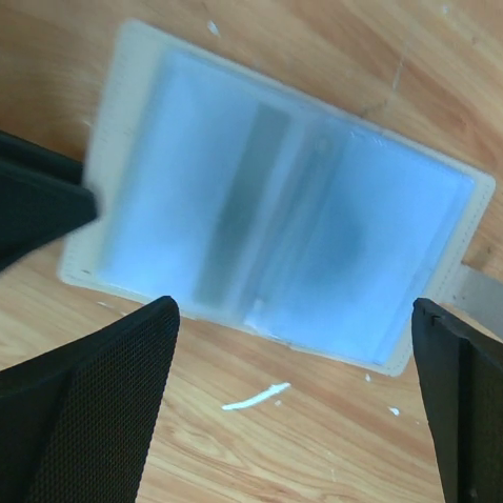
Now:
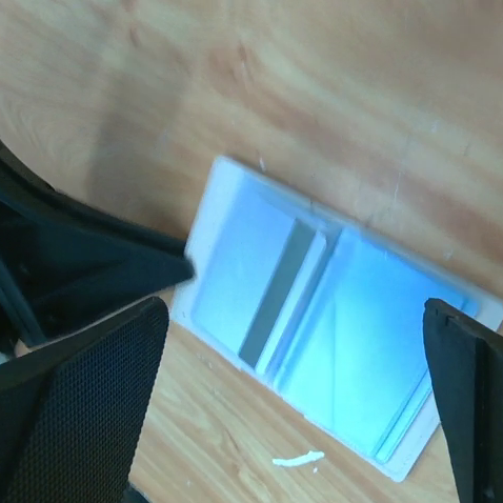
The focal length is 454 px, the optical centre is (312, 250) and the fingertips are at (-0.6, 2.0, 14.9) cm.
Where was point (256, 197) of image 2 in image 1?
[199, 77]
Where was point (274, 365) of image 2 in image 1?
[247, 300]
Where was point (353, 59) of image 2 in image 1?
out of view
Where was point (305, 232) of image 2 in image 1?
[274, 121]
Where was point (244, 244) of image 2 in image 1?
[179, 152]
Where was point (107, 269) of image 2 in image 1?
out of view
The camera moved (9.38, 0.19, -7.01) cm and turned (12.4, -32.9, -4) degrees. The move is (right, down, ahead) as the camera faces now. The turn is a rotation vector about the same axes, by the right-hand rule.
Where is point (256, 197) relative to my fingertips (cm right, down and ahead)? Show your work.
In image 1: (199, 77)
Lens distortion: small
Corrected for the turn = (199, 77) rotated by (-12.4, 32.9, 4) degrees = (476, 183)
Disparity in x = 476 - 256 = 220 px
Pixels from centre = 476 - 312 = 164 px
Depth = (focal length * move right - pixels from centre * move ahead) / disparity = (454 * 9.38 - 164 * (-7.01)) / 220 = (4258.52 - (-1149.64)) / 220 = 5408.16 / 220 = 24.6 cm
Right of the camera = (x - centre x) * depth / focal length = (256 - 312) * 24.6 / 454 = -3.0 cm
Down from the camera = (y - centre y) * depth / focal length = (197 - 250) * 24.6 / 454 = -2.9 cm
From the fingertips = (right, down, depth) - fingertips = (-3.0, -2.9, 24.6) - (-0.6, 2.0, 14.9) = (-2.4, -4.9, 9.7) cm
Between the fingers? no
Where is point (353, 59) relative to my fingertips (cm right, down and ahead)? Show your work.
In image 1: out of view, so can't triangulate
Estimated depth ≈ 21.6 cm
Right of the camera = (x - centre x) * depth / focal length = (353 - 312) * 21.6 / 454 = 2.0 cm
Down from the camera = (y - centre y) * depth / focal length = (59 - 250) * 21.6 / 454 = -9.1 cm
From the fingertips = (right, down, depth) - fingertips = (2.0, -9.1, 21.6) - (-0.6, 2.0, 14.9) = (2.6, -11.1, 6.7) cm
Between the fingers? no
